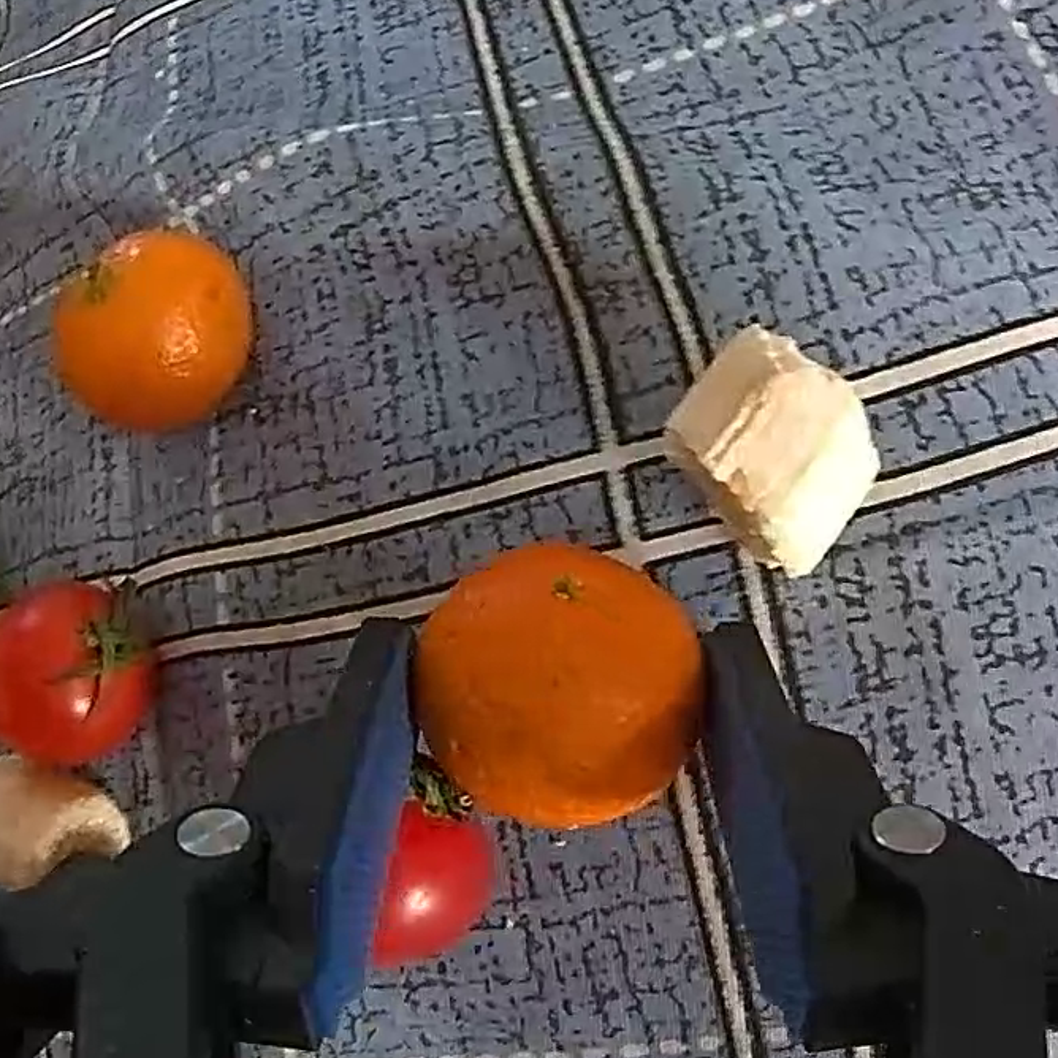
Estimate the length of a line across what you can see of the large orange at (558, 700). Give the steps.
True span: about 3.4 cm
Opposite edges: (558, 544), (558, 827)
Span in pixels = 827 - 544 = 283 px
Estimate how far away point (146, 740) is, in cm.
15.3
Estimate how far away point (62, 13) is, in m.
0.229
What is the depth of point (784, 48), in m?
0.153
